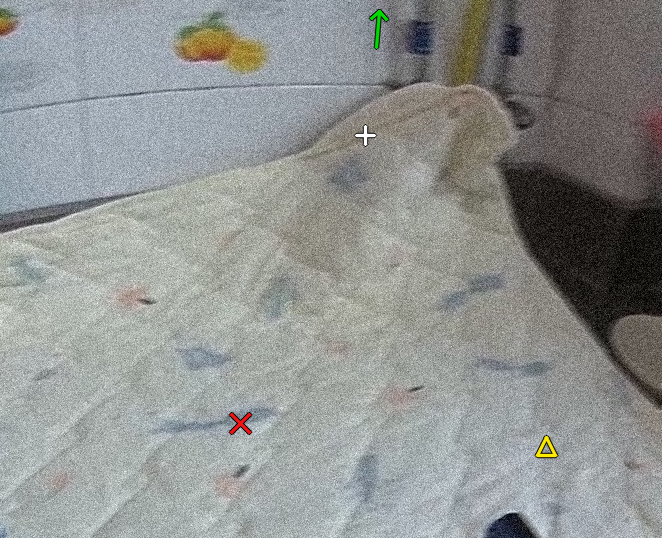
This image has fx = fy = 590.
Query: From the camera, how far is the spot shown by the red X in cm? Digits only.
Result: 45.4
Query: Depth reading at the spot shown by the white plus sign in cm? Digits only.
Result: 63.3
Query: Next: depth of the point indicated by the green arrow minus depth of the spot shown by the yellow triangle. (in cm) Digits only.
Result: 20.3
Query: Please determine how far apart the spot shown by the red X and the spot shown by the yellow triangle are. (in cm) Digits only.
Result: 25.3
